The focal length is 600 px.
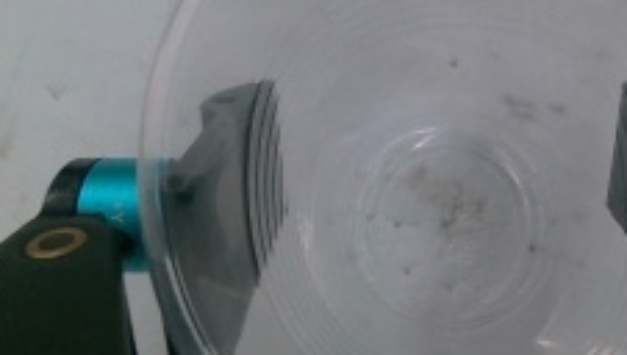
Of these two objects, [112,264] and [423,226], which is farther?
[423,226]

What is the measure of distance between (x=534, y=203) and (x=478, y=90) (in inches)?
1.28

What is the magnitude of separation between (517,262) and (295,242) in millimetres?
53

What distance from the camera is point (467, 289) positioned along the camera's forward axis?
0.458 ft

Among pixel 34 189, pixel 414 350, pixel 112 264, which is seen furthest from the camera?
pixel 34 189

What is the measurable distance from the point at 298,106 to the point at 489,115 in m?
0.050

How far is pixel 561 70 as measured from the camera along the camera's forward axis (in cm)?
14.9

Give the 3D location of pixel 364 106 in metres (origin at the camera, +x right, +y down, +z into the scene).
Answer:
(0.014, -0.019, 0.157)

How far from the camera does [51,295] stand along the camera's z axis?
6.8 centimetres

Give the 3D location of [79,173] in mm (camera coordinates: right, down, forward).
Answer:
(-32, -1, 89)

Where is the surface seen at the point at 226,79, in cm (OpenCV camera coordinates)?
(-2.3, -2.7, 16.6)

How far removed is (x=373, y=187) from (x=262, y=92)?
0.131 ft

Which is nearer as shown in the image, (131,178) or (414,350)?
(131,178)

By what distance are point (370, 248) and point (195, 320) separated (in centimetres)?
6.8

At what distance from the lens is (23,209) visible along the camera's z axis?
17.1cm

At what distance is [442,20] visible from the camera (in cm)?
15.7

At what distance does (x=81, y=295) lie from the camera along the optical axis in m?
0.068

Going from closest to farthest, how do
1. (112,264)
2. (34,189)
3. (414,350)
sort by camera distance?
(112,264)
(414,350)
(34,189)

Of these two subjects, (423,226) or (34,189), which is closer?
(423,226)

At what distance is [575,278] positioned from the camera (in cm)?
13.5

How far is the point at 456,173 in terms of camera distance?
148mm

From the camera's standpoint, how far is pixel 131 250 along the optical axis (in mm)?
84

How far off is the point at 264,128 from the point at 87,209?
8.1 centimetres
